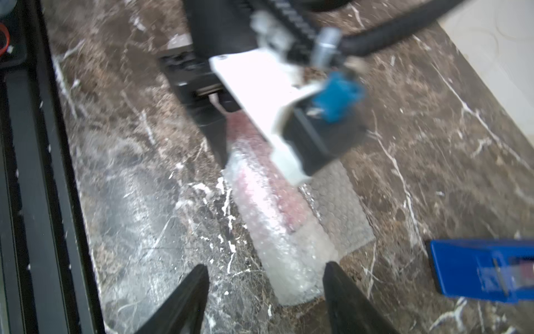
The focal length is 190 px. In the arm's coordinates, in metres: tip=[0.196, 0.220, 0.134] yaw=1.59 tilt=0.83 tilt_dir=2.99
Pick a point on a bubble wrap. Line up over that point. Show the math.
Bubble wrap: at (293, 246)
Where the gripper would land: (245, 254)
Error right in the image: about 0.038 m
Error up in the image: about 0.009 m
Image right, in the arm's axes = (cos(yaw), sin(yaw)) = (cos(1.59), sin(1.59)) = (-0.019, 1.000)
Image up, in the arm's axes = (-sin(yaw), cos(yaw)) = (-1.000, -0.019)
Move = error right * image right + error up * image up = 0.038 * (-0.019, 1.000) + 0.009 * (-1.000, -0.019) = (-0.010, 0.038) m
Goal = tip + move = (0.196, 0.220) + (-0.010, 0.038) = (0.186, 0.258) m
Distance to move = sqrt((-0.010)^2 + 0.038^2) = 0.039 m
Already lined up (within 0.02 m)? 0.039 >= 0.02, so no
